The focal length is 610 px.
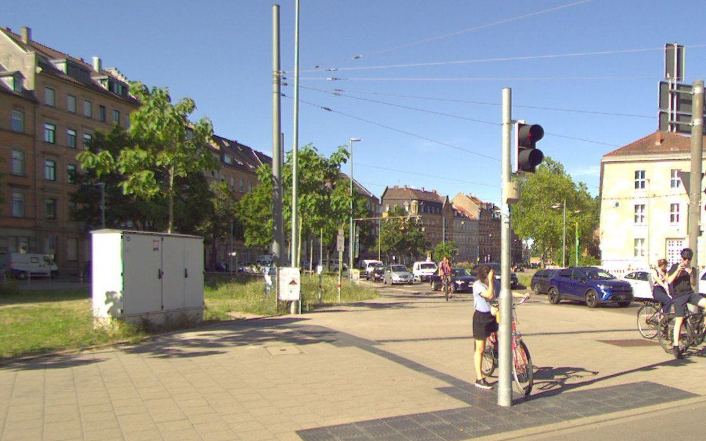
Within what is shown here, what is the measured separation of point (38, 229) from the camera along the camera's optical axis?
60.1 m

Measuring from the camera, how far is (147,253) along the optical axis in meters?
12.2

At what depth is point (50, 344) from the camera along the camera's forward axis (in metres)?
10.1

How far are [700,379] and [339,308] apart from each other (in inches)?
451

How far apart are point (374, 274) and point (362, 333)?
4486 centimetres

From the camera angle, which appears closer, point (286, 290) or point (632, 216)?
point (286, 290)

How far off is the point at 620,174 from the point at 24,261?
187ft

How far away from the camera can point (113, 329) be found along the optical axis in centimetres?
1141

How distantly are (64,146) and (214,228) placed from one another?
17154mm

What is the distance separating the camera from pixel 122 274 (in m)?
11.6

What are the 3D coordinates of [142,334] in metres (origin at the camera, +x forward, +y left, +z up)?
(11.17, 3.69, -1.98)

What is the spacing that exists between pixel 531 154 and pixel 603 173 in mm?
73481

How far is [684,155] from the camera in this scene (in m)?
60.0

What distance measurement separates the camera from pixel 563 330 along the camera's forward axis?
12.8 metres

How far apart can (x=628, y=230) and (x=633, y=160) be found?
7178 mm

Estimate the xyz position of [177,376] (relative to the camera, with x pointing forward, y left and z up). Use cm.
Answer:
(770, 216, -188)

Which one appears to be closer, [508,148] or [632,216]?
[508,148]

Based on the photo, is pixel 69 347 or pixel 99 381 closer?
pixel 99 381

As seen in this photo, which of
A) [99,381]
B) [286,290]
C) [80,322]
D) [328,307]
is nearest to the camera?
[99,381]

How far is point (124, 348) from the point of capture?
9838mm

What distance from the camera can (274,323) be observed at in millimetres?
13674

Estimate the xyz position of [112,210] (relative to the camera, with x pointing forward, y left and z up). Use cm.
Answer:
(4633, 1713, 57)

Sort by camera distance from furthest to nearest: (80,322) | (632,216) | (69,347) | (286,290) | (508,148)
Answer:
(632,216)
(286,290)
(80,322)
(69,347)
(508,148)
